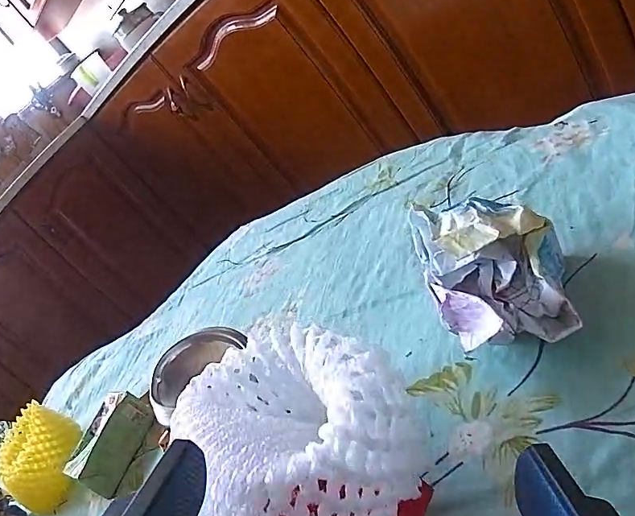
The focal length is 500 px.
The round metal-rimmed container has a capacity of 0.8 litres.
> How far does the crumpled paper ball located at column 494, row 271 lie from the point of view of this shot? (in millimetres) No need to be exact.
185
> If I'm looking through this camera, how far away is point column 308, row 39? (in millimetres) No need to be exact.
866
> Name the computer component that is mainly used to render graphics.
The graphics processing unit (GPU)
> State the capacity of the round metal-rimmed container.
The round metal-rimmed container has a capacity of 0.8 litres.
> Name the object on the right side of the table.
A crumpled piece of paper
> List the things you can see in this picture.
There is crumpled paper, white foam netting with something red under it, a round metal-rimmed container, a small green box, yellow foam netting, a floral tablecloth, wooden cabinets and a cluttered countertop.
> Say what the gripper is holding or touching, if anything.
Possibly the white foam netting
